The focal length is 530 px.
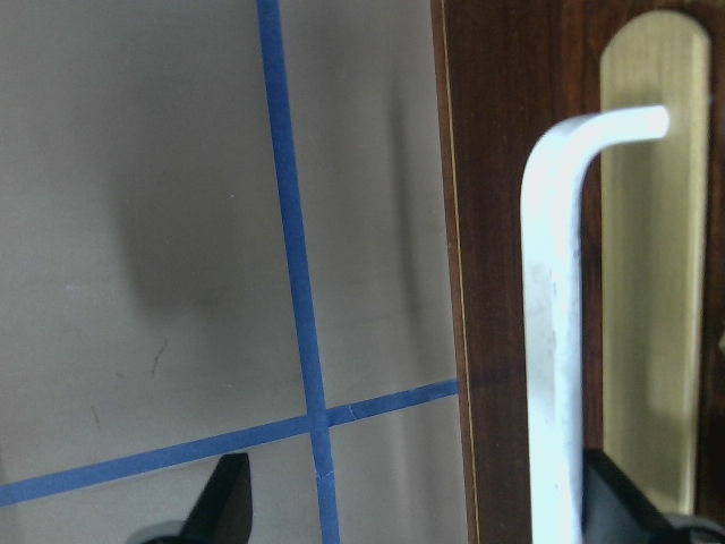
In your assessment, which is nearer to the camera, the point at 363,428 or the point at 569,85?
the point at 569,85

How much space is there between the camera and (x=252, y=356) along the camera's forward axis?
25.6 centimetres

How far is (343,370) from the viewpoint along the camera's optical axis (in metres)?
0.274

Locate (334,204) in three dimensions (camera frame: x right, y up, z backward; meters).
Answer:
(-0.015, 0.034, -0.257)

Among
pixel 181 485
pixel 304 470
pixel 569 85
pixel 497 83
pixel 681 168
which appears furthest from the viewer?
pixel 304 470

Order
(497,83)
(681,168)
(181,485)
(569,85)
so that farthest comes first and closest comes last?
(181,485) > (497,83) > (569,85) > (681,168)

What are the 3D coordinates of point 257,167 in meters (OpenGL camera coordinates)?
(-0.050, 0.049, -0.242)

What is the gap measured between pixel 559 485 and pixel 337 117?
0.186 meters

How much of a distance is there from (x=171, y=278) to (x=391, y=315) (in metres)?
0.111

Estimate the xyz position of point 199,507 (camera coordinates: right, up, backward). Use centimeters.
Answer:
(-3.7, -5.2, -11.7)

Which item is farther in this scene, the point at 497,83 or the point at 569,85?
the point at 497,83

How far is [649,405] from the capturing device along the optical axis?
0.141 m

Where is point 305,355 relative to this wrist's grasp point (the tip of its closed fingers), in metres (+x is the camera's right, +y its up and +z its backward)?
(-0.043, 0.016, -0.105)

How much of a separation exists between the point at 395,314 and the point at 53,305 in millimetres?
159

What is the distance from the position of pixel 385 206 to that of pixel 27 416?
18.8cm

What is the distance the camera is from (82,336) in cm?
22.9

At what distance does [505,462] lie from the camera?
26.1 cm

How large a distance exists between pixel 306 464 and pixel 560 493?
0.171 metres

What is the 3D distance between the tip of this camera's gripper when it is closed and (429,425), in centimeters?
14.2

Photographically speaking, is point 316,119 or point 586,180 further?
point 316,119

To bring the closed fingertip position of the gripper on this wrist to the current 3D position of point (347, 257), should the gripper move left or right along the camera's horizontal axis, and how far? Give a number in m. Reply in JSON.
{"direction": "left", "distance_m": 0.022}

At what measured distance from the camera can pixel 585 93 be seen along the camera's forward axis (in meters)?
0.165

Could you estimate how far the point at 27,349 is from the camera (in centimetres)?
22.3

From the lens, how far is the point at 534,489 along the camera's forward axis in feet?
0.453

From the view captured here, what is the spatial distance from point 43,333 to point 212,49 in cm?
14.2

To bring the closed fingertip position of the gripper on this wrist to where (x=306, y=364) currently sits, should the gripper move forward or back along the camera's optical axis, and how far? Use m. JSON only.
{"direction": "forward", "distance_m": 0.106}

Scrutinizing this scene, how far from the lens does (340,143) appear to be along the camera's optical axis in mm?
253
